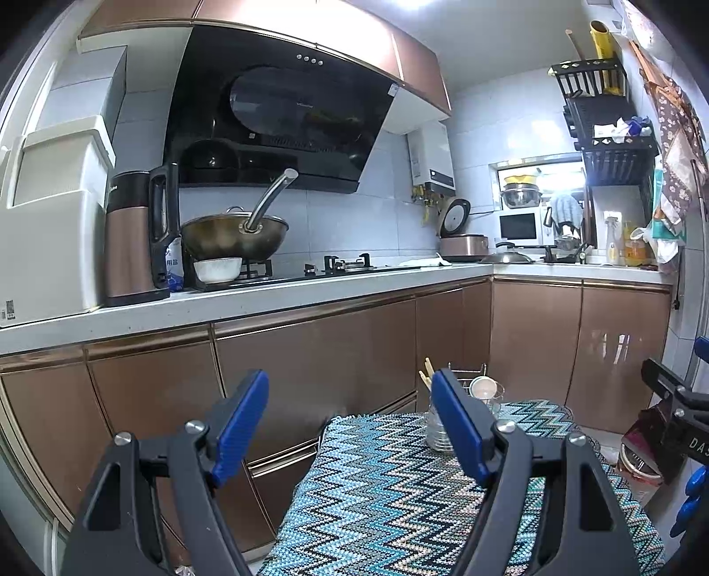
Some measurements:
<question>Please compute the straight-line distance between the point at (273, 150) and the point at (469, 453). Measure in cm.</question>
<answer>106.3 cm</answer>
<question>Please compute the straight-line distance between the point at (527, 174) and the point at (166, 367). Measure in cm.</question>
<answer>198.0 cm</answer>
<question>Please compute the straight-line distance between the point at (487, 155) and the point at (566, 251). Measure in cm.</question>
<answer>86.3 cm</answer>
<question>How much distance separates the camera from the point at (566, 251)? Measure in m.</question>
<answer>1.190 m</answer>
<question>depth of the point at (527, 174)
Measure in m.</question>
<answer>1.352 m</answer>
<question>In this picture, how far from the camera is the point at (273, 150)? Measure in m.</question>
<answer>0.884 m</answer>
